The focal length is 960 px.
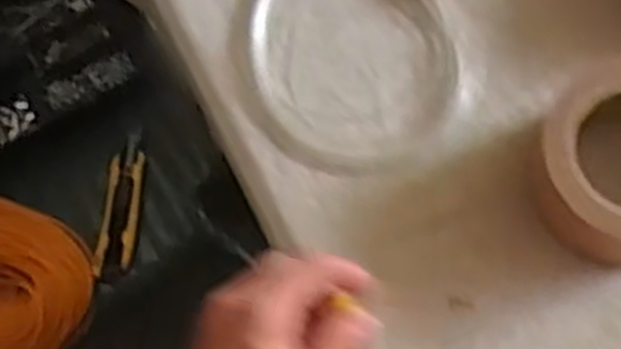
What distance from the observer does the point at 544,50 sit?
61.7cm

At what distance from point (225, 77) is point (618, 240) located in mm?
258

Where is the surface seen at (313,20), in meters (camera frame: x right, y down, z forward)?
(0.002, -0.100, 0.616)

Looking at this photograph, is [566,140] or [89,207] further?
[89,207]

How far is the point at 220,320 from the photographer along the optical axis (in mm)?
452

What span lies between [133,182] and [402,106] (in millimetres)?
434

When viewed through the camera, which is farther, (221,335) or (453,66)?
(453,66)

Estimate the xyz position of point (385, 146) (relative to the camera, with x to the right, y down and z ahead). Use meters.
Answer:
(0.046, -0.017, 0.584)

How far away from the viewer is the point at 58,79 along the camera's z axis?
1012 mm

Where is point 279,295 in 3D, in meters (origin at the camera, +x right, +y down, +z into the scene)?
(-0.015, 0.058, 0.462)

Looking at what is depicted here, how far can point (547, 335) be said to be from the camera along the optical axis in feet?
1.78

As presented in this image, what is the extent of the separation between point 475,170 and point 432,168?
26 millimetres

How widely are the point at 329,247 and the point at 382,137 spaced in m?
0.08

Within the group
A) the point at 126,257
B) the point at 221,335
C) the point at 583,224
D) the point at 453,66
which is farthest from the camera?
the point at 126,257

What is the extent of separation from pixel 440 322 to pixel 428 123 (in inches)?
4.85

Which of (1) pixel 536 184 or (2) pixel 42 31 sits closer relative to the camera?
(1) pixel 536 184

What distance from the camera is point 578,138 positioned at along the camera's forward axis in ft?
1.76

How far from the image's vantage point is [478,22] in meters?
0.62

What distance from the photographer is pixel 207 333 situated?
45.1 cm

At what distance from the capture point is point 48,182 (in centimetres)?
97.6

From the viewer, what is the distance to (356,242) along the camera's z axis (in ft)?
1.84

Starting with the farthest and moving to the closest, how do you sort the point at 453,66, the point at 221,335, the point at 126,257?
the point at 126,257
the point at 453,66
the point at 221,335

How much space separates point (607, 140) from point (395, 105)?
131 mm
